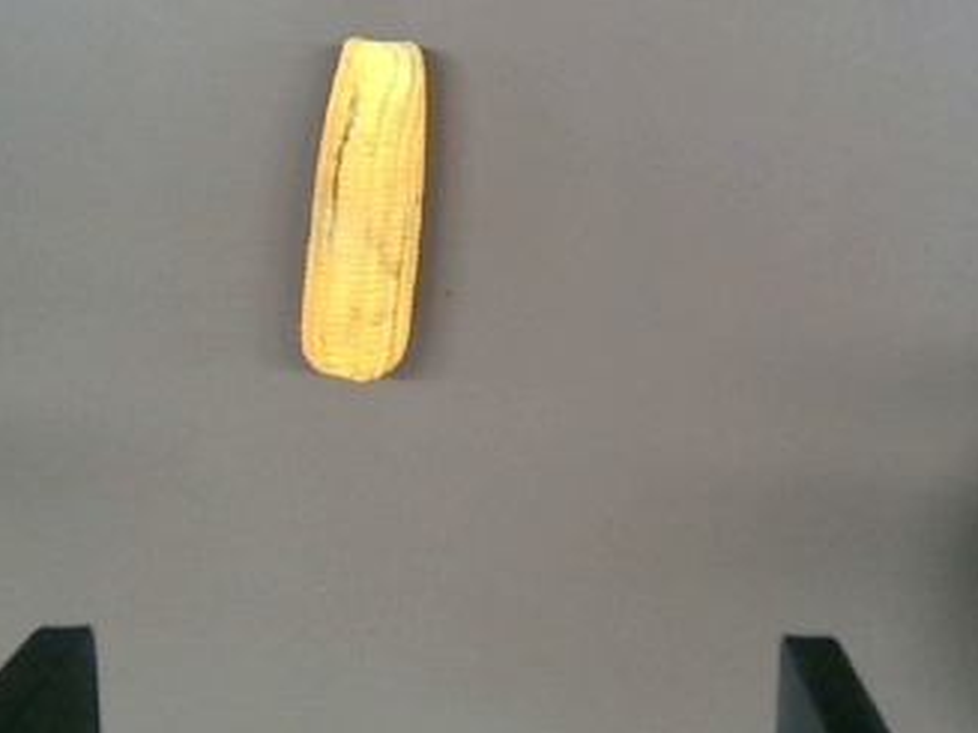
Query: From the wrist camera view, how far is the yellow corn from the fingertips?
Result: 36.1 centimeters
